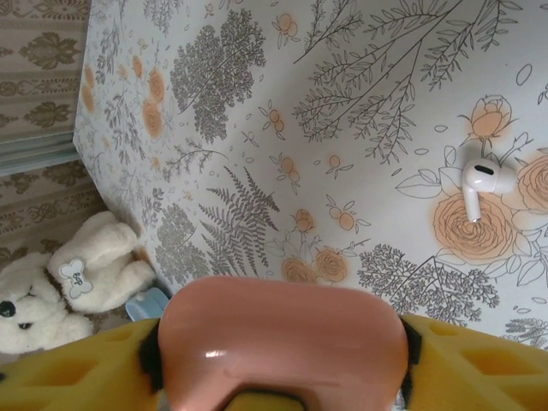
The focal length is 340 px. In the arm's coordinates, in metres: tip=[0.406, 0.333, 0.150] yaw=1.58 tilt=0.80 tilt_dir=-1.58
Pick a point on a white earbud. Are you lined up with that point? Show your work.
White earbud: pixel (484, 175)
Where the gripper would land if it went straight down: (280, 332)
Gap right in the image ~ 0.014 m
Gap up in the image ~ 0.019 m
Image right, in the arm's axes = (cos(yaw), sin(yaw)) = (cos(1.58), sin(1.58)) = (-0.009, 1.000)
Image up, in the arm's axes = (-sin(yaw), cos(yaw)) = (-1.000, -0.009)
Move = gap right * image right + gap up * image up = 0.014 * (-0.009, 1.000) + 0.019 * (-1.000, -0.009) = (-0.019, 0.014) m
Goal = tip + move = (0.406, 0.333) + (-0.019, 0.014) = (0.387, 0.347) m
Distance to move = sqrt((-0.019)**2 + 0.014**2) = 0.024 m
Lined up (within 0.02 m)? 0.024 >= 0.02, so no
